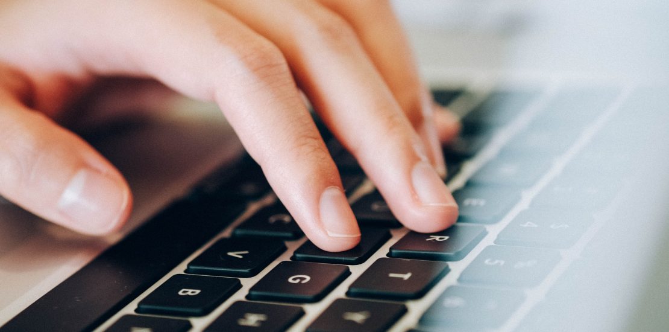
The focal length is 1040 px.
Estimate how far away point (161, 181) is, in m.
0.249
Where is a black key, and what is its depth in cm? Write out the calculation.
Position in the image: (188, 296)
Edge pixels: (138, 305), (241, 285)
Apparent size = sqrt((241 - 138)^2 + (305 - 285)^2) = 105 px
True size: about 1.9 cm
Depth = focal length * true size / apparent size = 1040 * 1.9 / 105 = 18.8 cm
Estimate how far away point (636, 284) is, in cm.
17.9
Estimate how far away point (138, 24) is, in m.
0.230
